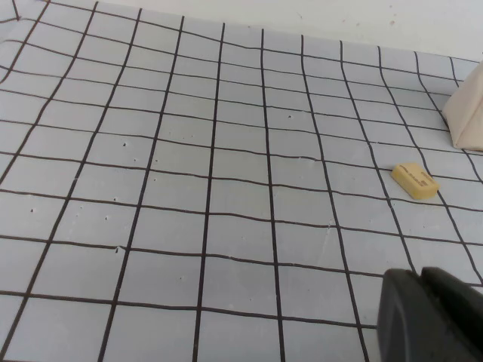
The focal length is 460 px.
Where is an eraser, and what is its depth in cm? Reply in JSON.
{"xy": [415, 180], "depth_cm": 41.2}
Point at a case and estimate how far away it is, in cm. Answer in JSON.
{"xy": [469, 120], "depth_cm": 45.5}
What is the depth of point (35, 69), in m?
0.447
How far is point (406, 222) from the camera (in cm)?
38.3
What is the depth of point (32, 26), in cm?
50.1
